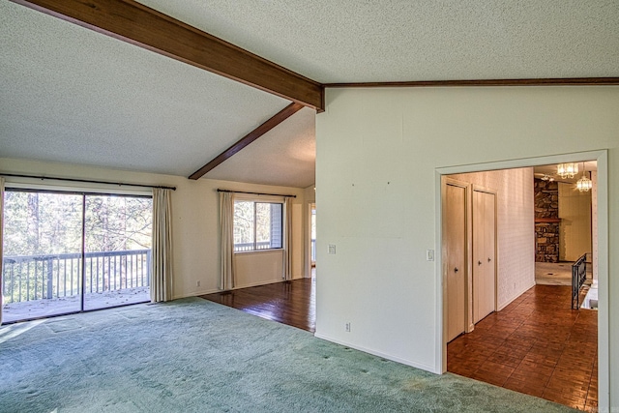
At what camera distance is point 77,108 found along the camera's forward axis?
13.3 ft

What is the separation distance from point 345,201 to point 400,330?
5.32ft

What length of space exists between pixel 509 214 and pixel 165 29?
6233 mm

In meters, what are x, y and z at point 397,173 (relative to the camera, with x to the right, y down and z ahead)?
(0.98, -0.37, 3.75)

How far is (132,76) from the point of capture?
3.65 meters

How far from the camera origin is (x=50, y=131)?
14.5ft

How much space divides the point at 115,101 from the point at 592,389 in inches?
227

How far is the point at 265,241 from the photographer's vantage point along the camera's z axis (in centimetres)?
845

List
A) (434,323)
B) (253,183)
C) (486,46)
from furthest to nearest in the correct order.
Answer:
(253,183) > (434,323) > (486,46)

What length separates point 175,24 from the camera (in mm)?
2826

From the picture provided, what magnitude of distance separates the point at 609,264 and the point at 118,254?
706 centimetres

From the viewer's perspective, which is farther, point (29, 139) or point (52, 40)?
point (29, 139)

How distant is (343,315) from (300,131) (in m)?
3.04

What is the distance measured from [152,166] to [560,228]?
45.2 feet

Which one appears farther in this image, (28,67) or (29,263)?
(29,263)

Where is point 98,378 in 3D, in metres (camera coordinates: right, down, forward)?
(-2.07, 1.69, 3.28)

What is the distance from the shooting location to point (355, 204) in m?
4.12

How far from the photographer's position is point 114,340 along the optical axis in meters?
4.31

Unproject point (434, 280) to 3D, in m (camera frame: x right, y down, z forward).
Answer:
(1.28, 0.76, 3.41)

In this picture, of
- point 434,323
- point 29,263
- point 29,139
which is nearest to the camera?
point 434,323

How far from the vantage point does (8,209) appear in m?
5.15

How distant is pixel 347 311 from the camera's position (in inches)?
163
